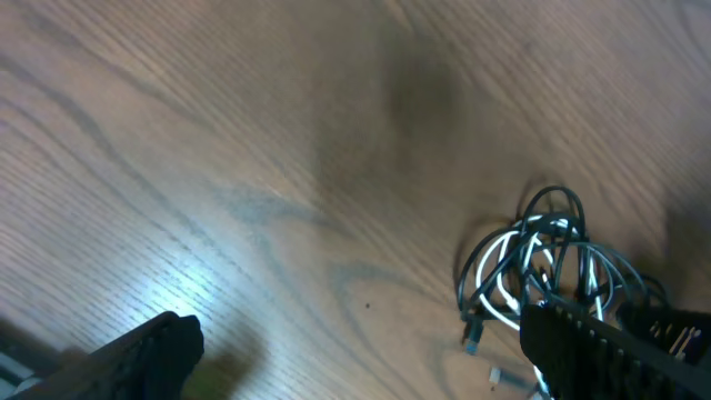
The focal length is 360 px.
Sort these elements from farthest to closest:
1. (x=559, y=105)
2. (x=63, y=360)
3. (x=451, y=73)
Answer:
(x=559, y=105) → (x=451, y=73) → (x=63, y=360)

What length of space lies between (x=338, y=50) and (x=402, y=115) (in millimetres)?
80

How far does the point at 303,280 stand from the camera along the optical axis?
0.986 feet

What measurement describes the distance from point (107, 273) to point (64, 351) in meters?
0.06

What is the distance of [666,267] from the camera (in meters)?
0.38

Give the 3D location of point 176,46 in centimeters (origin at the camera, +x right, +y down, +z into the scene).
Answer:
(-14.7, -12.5, 28.9)

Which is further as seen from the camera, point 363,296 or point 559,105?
point 559,105

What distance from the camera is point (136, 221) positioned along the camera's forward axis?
27.7cm

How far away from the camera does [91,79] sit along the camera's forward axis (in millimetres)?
275

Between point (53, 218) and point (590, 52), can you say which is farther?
point (590, 52)

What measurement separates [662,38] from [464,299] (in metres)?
0.36

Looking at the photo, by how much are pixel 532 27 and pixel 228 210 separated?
0.34m

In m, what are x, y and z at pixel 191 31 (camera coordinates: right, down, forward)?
(-0.136, -0.138, 0.292)

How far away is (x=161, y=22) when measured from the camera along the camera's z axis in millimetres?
287

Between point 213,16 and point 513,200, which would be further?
point 513,200

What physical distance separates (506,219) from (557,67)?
165 mm

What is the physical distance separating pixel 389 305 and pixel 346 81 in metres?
0.20

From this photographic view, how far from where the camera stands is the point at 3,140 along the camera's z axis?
262mm

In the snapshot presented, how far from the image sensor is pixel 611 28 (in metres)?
0.38

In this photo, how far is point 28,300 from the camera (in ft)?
0.85

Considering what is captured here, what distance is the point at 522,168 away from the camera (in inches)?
13.64

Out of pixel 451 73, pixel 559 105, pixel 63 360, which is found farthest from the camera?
pixel 559 105

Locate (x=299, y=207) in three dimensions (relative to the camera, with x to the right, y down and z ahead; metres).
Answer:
(-0.049, 0.006, 0.302)
